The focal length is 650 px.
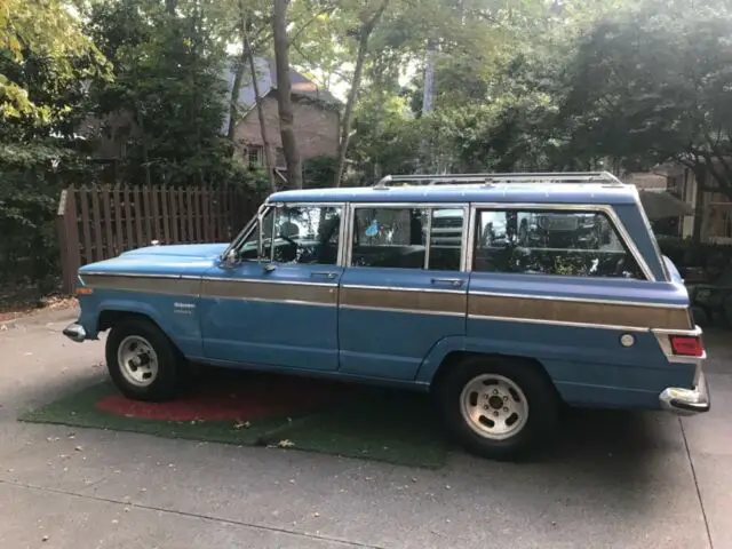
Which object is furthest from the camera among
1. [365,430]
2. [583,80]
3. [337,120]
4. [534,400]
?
[337,120]

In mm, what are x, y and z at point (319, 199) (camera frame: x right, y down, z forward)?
(-359, -581, 5023)

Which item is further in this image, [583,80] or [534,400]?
[583,80]

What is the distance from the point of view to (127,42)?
1425 centimetres

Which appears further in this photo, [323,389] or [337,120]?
[337,120]

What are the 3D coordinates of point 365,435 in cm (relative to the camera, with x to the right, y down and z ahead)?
(0, 122, 491)

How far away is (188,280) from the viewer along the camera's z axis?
5293 mm

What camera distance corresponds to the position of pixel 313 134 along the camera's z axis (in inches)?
1016

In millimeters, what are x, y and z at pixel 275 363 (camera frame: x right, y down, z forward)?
(-705, 687, 5020)

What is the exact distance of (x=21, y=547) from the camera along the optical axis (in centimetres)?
345

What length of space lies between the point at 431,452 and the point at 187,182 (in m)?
11.2

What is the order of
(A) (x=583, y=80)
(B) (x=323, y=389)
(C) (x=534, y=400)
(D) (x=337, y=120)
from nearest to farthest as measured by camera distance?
(C) (x=534, y=400) < (B) (x=323, y=389) < (A) (x=583, y=80) < (D) (x=337, y=120)

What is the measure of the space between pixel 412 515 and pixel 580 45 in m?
7.85

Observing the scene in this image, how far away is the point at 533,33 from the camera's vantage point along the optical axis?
13.7m

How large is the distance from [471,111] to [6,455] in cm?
1807

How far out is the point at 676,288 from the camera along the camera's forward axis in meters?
3.94

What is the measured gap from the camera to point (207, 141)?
47.0ft

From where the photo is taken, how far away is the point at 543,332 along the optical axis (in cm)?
416

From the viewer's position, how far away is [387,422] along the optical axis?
5.16 m

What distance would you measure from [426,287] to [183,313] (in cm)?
209

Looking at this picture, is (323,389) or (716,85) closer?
(323,389)

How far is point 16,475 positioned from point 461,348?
310 cm

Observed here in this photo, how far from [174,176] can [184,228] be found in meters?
2.05
